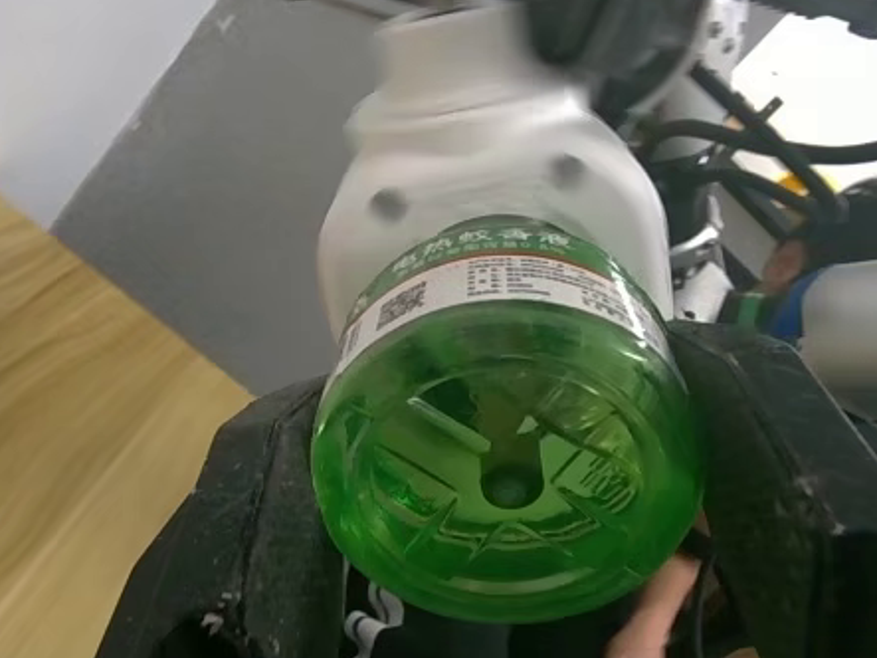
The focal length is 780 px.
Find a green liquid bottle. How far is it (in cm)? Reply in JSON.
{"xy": [505, 448], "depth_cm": 8.4}
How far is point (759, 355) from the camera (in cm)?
8.5
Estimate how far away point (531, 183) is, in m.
0.130
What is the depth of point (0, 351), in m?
0.411
